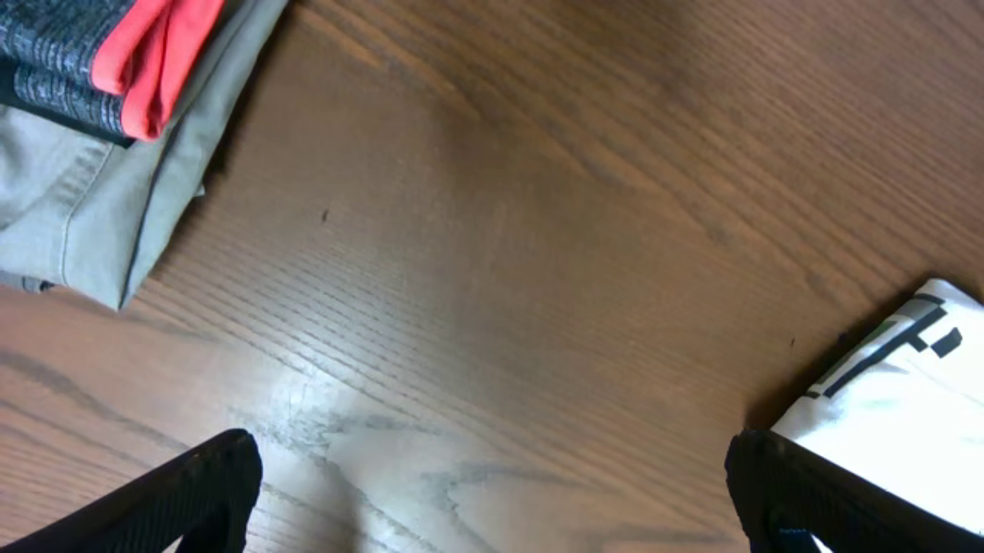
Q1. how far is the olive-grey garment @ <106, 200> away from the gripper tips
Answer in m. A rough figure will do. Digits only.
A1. 0.24

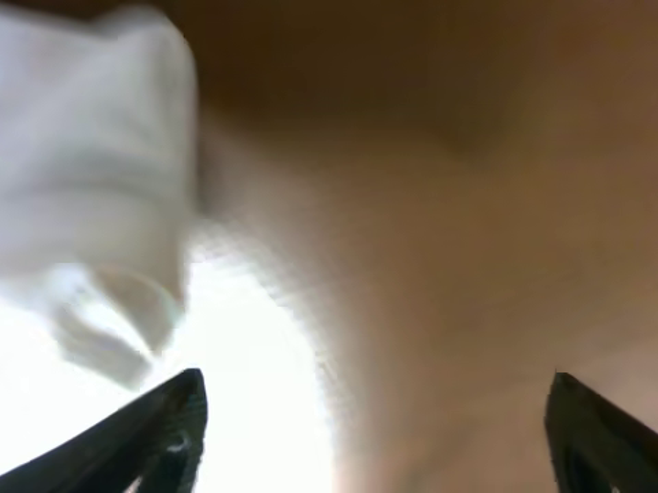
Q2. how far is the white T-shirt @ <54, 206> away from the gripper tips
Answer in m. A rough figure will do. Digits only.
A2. 0.10

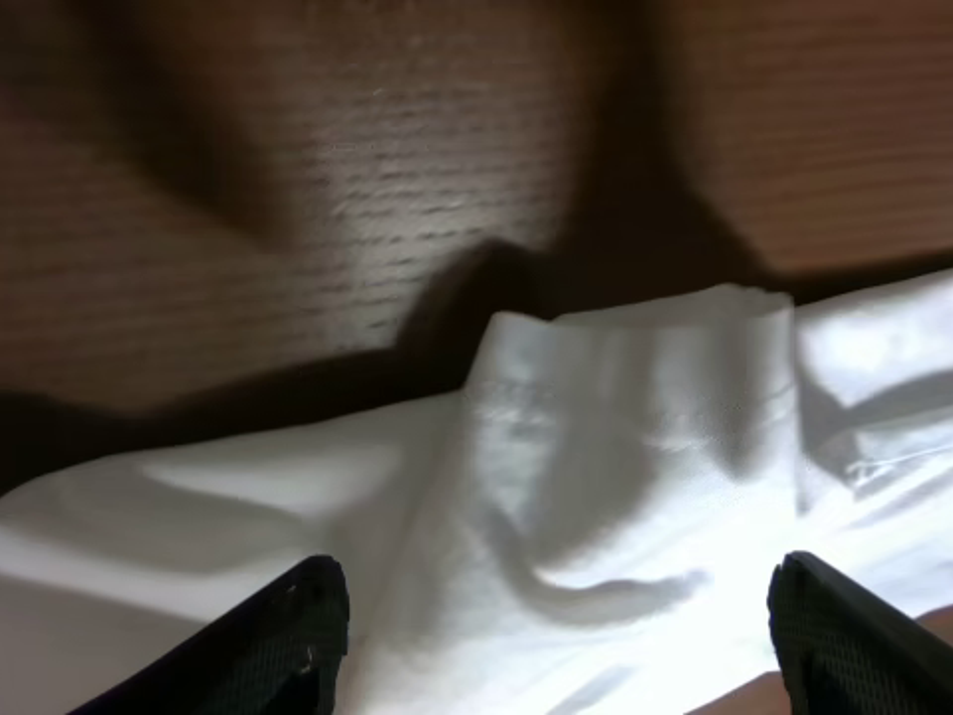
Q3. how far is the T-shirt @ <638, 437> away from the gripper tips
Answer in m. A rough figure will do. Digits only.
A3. 0.04

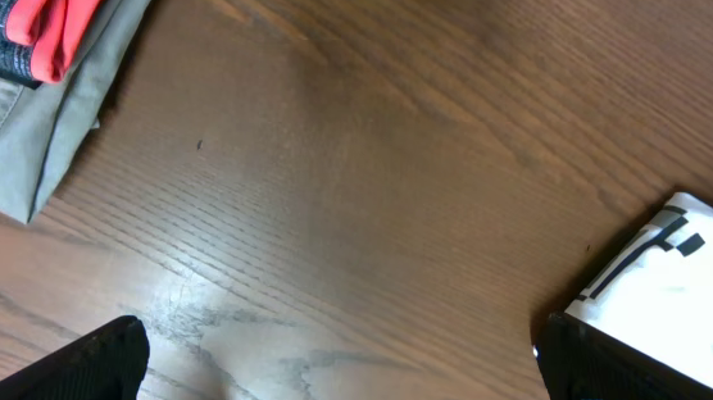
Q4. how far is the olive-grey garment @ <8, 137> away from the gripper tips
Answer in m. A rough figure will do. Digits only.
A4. 0.24

